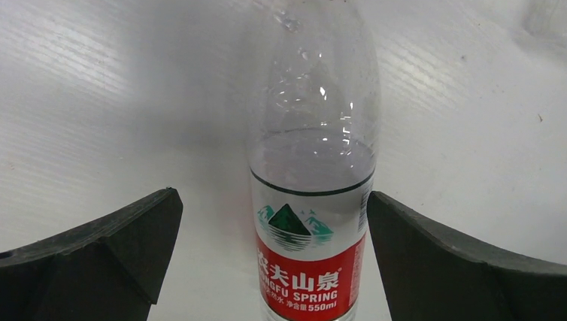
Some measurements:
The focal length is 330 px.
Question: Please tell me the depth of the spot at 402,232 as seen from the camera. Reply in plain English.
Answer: That's 104 millimetres.

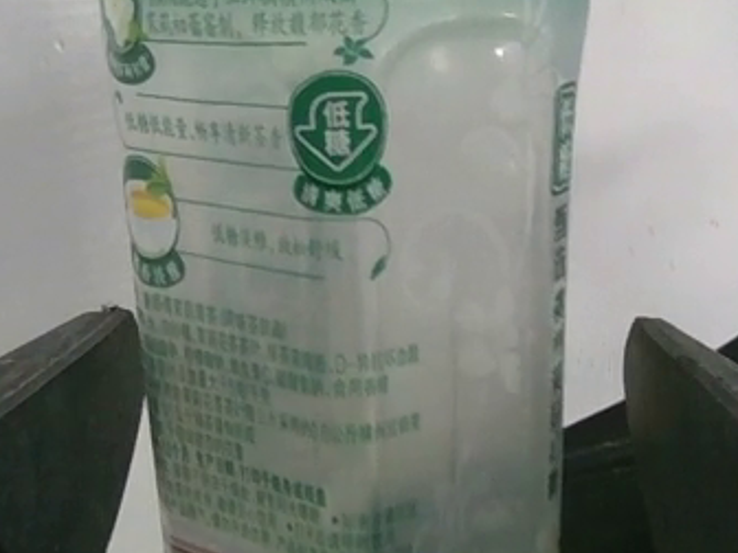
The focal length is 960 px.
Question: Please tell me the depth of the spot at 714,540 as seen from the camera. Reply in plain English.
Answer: That's 105 millimetres.

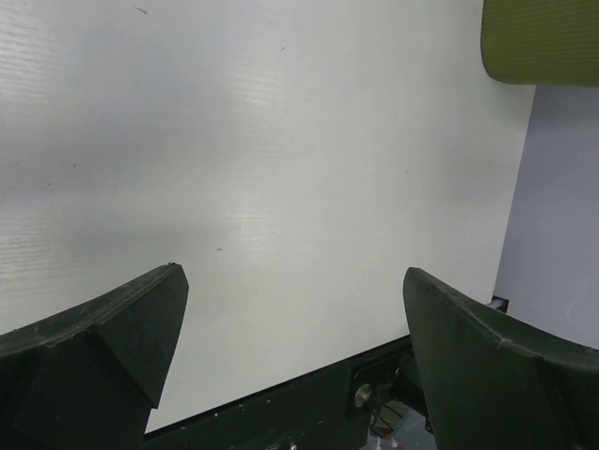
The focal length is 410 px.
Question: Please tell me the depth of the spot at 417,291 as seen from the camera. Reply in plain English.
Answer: That's 127 millimetres.

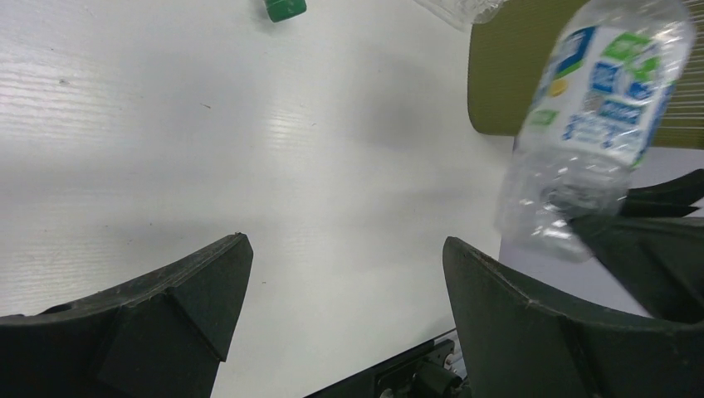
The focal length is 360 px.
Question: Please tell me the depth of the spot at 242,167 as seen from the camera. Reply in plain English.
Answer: That's 320 millimetres.

